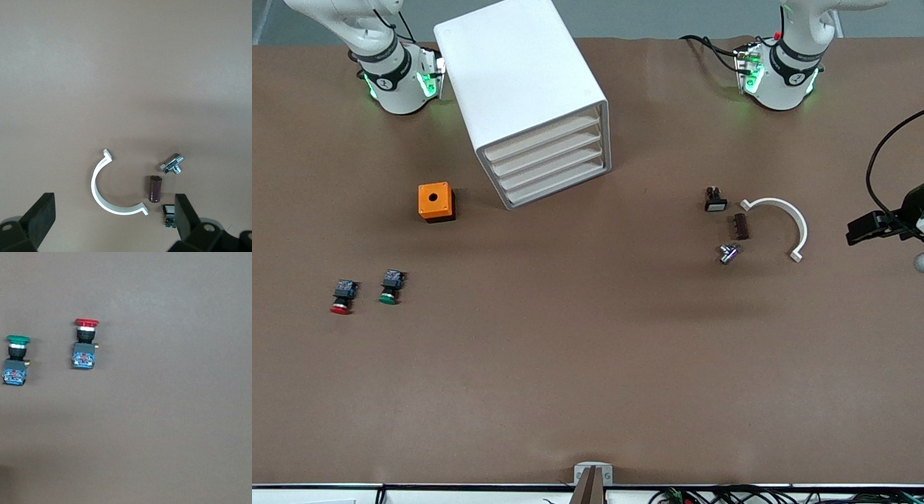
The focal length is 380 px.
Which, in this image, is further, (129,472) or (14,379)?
(129,472)

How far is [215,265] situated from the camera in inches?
25.11

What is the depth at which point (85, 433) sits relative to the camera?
63.8 cm

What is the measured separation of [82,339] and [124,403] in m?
0.128

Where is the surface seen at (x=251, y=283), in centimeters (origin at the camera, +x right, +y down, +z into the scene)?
(19.9, -15.2, 64.8)

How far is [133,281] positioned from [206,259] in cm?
12.2

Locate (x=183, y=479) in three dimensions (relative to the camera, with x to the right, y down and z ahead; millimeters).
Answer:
(95, 172, 666)

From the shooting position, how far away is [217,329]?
64.8 cm

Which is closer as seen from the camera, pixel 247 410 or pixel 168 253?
pixel 168 253

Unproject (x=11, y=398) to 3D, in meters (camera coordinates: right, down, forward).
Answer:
(-0.193, 0.034, 0.617)

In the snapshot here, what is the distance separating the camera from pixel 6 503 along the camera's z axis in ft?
2.076

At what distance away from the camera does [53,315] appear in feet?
2.012

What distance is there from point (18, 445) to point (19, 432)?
0.074 feet

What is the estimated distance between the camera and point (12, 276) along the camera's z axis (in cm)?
59.9

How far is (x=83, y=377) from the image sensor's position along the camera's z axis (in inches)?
24.77

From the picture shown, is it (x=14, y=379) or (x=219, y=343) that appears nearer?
(x=14, y=379)

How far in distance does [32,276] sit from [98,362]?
179 mm

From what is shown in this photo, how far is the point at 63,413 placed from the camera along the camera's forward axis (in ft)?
2.069

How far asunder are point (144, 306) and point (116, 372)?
0.118m

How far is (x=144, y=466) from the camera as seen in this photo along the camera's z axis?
65.6cm

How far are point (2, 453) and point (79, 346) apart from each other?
228 mm
